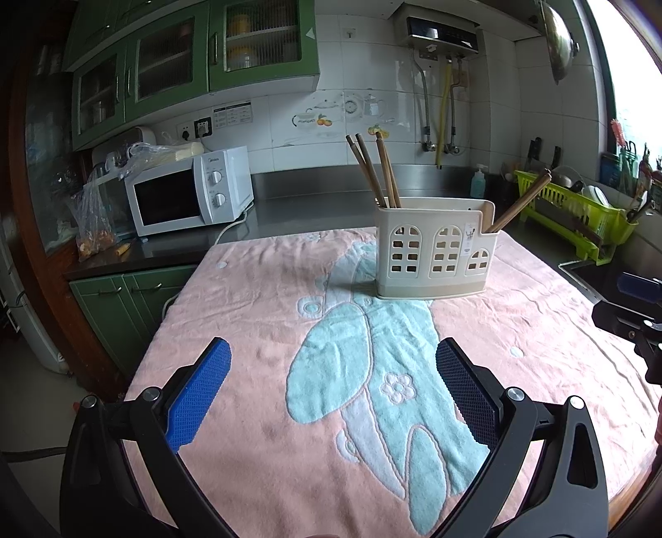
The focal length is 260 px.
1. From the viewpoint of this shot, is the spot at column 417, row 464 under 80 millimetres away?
No
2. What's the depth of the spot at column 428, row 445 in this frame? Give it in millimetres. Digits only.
182
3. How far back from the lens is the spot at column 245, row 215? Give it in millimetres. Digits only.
868
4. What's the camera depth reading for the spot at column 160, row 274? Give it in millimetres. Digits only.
654
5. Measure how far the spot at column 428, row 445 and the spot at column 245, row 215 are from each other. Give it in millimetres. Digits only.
872
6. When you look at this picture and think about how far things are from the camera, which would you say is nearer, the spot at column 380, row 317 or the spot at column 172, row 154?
spot at column 380, row 317
